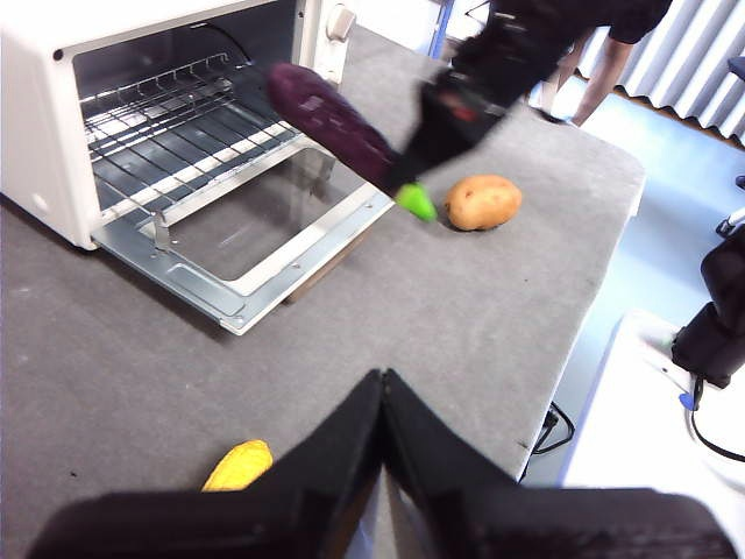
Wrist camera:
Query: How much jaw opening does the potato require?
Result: 6.3 centimetres.
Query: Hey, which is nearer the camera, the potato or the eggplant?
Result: The eggplant.
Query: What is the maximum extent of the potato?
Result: 9.0 centimetres.
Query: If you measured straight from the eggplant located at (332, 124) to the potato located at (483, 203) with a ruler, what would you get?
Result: 24.3 centimetres.
